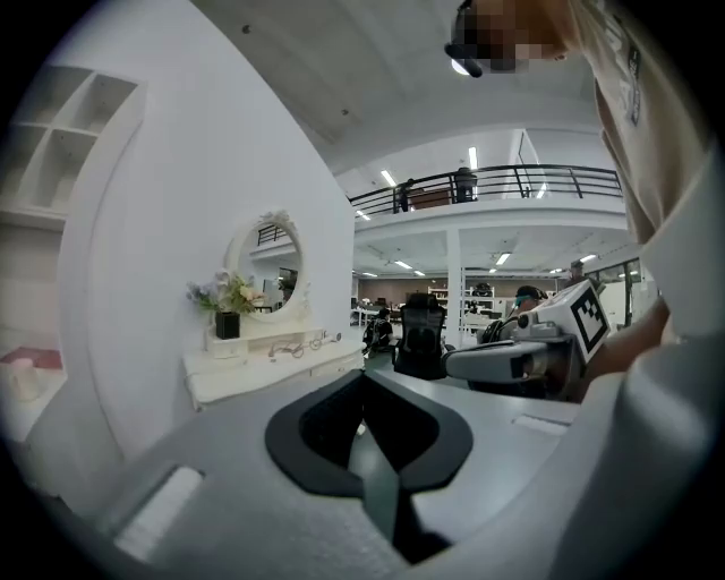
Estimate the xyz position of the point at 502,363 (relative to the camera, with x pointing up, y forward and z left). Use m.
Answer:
(-0.064, 0.113, -0.117)

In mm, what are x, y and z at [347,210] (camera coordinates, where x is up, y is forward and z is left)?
(843, 1757, 169)

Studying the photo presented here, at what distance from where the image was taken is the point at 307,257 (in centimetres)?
125.2

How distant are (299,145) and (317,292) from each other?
127.7 centimetres

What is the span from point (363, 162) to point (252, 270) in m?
4.93

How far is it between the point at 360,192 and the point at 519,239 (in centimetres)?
490.3

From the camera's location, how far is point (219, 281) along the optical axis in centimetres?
73.2

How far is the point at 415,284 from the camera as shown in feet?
18.26

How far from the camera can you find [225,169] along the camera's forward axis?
2.333 ft

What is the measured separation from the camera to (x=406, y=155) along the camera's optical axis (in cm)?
394.2

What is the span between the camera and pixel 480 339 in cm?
152.6

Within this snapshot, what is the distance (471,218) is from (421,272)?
288.1 centimetres

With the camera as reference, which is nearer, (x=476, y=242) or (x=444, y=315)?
(x=444, y=315)

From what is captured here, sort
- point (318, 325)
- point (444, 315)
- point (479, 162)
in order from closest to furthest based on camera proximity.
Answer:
point (318, 325) → point (444, 315) → point (479, 162)

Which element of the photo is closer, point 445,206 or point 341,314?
point 341,314

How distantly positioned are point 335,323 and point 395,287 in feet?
14.54

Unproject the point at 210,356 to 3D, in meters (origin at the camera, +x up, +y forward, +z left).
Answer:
(-0.328, 0.617, 0.724)

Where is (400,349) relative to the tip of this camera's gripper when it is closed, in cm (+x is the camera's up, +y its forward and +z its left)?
(-69.4, 184.5, -44.5)

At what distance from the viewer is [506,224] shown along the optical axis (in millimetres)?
2420

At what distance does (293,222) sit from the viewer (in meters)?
1.10

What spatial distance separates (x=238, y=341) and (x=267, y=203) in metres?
0.85

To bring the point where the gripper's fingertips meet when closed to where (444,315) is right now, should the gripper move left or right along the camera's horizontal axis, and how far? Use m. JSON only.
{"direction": "right", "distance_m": 0.962}

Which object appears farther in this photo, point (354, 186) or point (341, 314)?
point (354, 186)

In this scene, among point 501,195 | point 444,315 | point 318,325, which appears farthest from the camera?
point 501,195

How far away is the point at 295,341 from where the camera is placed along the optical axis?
1.05 m

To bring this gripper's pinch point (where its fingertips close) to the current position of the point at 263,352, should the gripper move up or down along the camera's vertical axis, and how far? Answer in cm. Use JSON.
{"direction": "down", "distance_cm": 30.4}

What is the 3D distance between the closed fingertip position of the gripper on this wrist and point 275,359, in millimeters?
796
